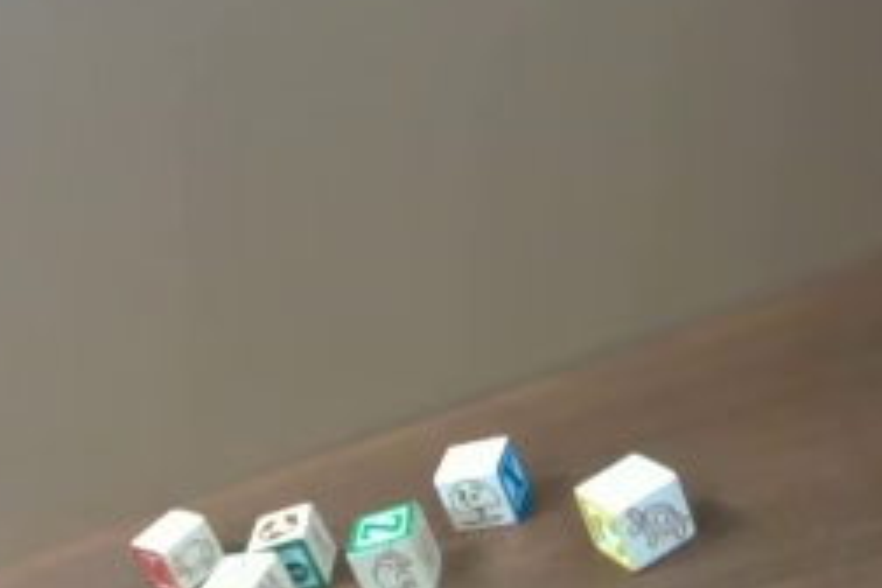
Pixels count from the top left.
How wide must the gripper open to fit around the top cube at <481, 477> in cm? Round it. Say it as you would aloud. Four centimetres
